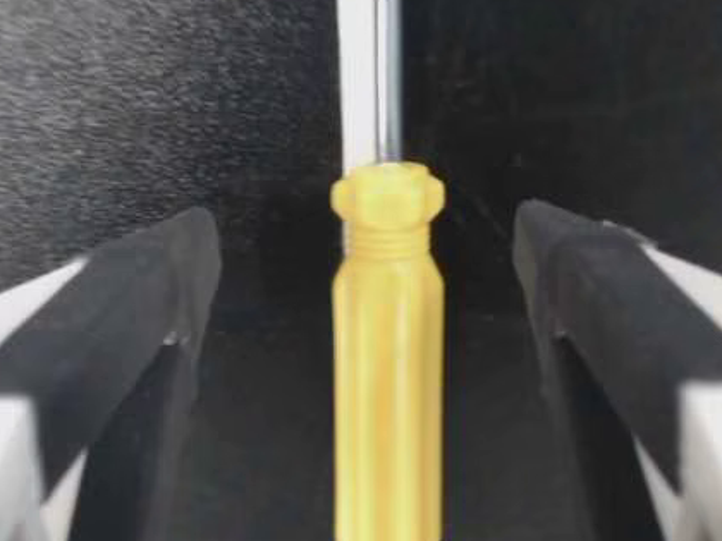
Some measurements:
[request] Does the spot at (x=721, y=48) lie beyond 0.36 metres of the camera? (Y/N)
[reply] N.
